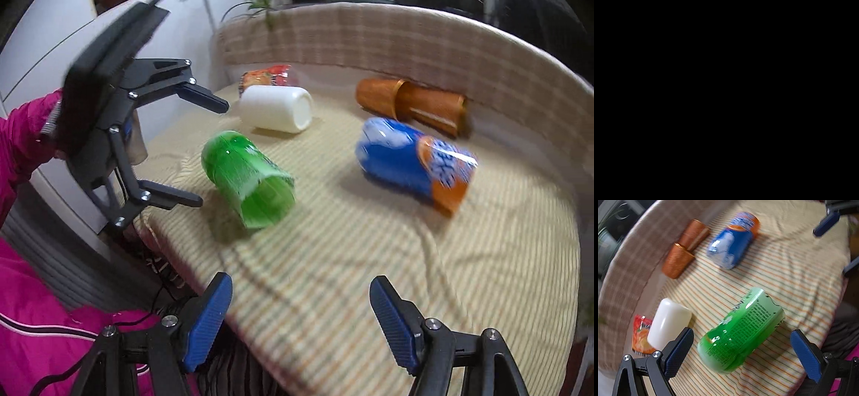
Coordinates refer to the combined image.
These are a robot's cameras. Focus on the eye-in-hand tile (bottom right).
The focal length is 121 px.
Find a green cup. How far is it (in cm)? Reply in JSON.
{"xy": [742, 332], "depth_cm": 13.5}
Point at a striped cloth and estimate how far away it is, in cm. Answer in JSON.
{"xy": [788, 273], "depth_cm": 20.1}
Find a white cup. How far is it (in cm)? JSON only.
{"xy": [667, 322], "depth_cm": 18.3}
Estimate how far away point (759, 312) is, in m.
0.14
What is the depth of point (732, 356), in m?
0.13
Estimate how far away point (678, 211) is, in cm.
24.9
